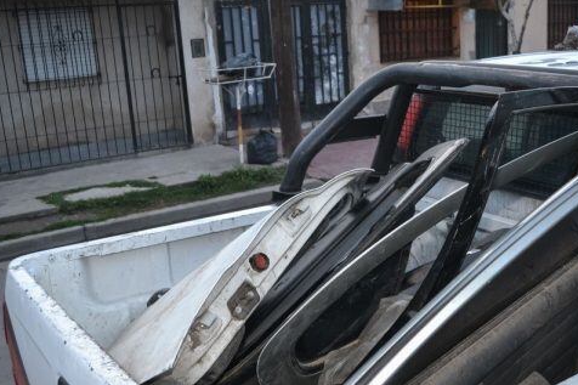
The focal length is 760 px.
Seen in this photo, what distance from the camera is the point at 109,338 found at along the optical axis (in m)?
3.00

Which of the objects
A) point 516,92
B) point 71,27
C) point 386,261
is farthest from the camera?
point 71,27

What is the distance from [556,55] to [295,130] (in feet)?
24.1

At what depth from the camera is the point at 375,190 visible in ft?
8.83

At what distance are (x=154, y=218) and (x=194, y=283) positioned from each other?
20.2 feet

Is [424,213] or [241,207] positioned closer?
[424,213]

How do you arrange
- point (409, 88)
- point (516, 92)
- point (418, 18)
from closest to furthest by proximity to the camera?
point (516, 92) < point (409, 88) < point (418, 18)

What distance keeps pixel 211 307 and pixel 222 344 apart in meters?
0.11

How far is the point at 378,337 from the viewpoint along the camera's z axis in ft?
7.76

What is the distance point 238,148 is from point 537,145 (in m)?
9.10

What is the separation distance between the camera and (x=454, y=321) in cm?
181

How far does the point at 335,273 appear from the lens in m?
2.28

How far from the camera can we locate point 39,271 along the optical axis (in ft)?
9.39

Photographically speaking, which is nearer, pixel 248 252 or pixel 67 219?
pixel 248 252

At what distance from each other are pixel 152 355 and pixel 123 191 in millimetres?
7445

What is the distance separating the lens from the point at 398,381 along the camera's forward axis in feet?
5.69

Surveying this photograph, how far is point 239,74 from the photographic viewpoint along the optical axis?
12064 millimetres

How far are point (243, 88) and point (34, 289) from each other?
384 inches

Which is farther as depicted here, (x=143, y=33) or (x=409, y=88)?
(x=143, y=33)

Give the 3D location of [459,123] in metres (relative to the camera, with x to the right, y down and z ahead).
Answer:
(0.76, -0.31, 3.33)

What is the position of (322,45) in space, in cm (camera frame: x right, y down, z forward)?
(62, -267, 1395)

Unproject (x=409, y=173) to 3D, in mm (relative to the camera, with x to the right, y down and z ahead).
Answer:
(426, -69, 2649)

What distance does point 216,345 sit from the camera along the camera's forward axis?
221 centimetres
